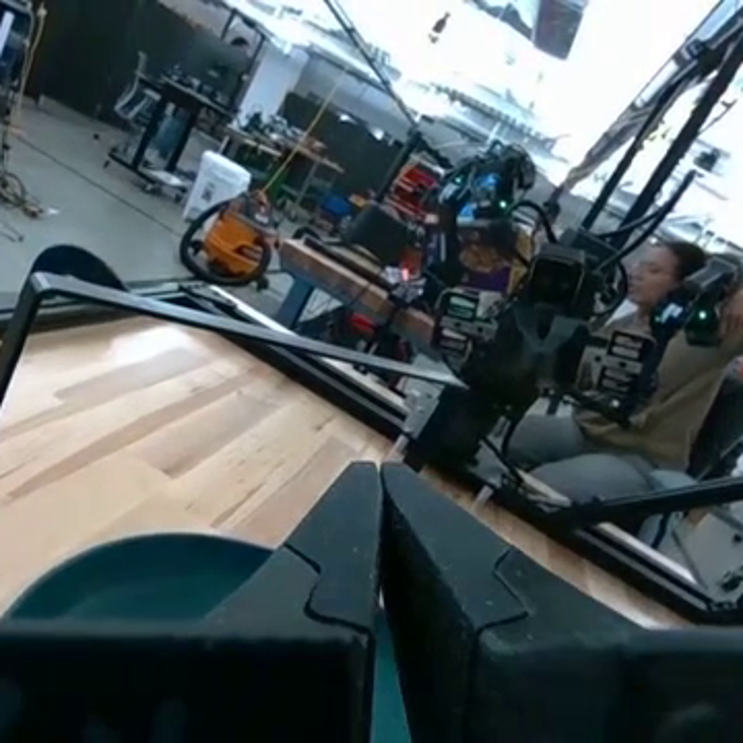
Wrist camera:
how much further forward from fingertips to the teal plate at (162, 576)
Answer in inches. -> around 4.7 inches
How far do I shift left or right to line up with the teal plate (inches)? -> left: 2.9 inches
